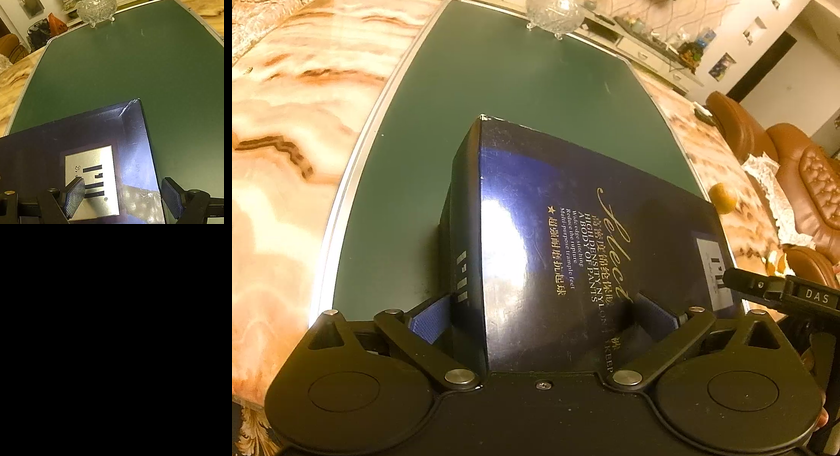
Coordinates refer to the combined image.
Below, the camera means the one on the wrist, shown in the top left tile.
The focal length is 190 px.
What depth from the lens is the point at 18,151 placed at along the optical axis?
0.18 metres

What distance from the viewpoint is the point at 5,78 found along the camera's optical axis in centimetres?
80.1

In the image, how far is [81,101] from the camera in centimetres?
40.4

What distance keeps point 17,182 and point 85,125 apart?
0.09 metres

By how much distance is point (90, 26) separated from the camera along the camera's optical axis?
0.72m

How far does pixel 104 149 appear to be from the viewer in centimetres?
15.7

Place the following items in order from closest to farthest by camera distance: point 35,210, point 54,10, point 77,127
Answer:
point 35,210, point 77,127, point 54,10

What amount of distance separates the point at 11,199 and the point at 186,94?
0.968ft

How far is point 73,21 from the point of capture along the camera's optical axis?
185.2 centimetres

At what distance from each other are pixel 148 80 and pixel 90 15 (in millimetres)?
419

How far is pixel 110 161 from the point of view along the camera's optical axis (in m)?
0.15

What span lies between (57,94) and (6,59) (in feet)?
3.88

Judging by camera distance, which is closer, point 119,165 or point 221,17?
point 119,165

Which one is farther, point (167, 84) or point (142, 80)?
point (142, 80)

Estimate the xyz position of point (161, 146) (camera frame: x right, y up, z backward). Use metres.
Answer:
(0.069, -0.047, -0.262)

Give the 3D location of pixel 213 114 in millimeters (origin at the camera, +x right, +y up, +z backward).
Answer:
(149, -1, -261)

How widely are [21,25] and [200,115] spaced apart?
2.44 m

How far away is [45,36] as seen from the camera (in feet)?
6.57

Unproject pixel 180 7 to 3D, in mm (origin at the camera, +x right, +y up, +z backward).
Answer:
(223, 364, -568)

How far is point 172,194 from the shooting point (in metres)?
0.10

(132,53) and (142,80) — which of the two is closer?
(142,80)

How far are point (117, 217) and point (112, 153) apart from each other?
2.00 inches

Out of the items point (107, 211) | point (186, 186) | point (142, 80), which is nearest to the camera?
point (107, 211)
